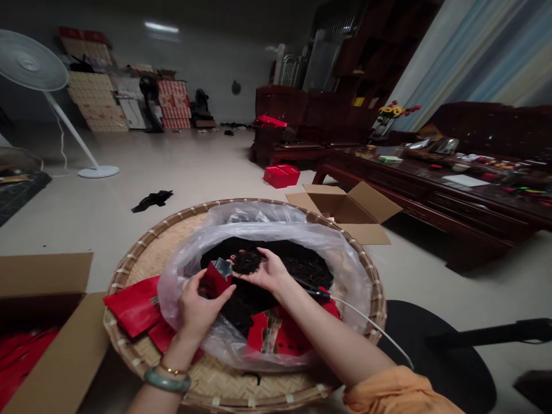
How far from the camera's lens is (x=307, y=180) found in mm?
1958

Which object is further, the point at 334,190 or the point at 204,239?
the point at 334,190

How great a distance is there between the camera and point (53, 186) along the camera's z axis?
4.563 ft

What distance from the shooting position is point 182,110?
396.6cm

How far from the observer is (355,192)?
1268 mm

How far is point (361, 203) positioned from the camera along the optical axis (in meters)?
1.206

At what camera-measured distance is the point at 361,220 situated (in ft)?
3.966

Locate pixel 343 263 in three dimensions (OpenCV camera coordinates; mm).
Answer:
(184, 209, 529)

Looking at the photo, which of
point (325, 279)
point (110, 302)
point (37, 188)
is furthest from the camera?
point (37, 188)

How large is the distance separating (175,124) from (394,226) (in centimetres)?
510.7

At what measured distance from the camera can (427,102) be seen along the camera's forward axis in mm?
2580

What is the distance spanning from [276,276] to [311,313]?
0.311 feet

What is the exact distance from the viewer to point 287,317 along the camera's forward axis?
38.1 cm

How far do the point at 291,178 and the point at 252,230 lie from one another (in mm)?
1526

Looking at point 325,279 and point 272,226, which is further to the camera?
point 325,279

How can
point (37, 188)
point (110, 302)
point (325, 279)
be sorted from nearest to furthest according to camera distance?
point (110, 302), point (325, 279), point (37, 188)

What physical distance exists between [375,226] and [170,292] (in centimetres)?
100.7

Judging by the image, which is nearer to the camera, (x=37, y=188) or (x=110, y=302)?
(x=110, y=302)

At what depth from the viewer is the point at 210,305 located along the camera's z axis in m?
0.299

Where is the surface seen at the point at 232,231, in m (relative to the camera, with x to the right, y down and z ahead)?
(-0.100, 0.074, 0.403)

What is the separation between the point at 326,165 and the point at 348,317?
161.3cm

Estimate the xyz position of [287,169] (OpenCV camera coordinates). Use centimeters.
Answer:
(11.4, -50.7, 187.0)

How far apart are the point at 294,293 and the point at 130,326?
0.331 meters
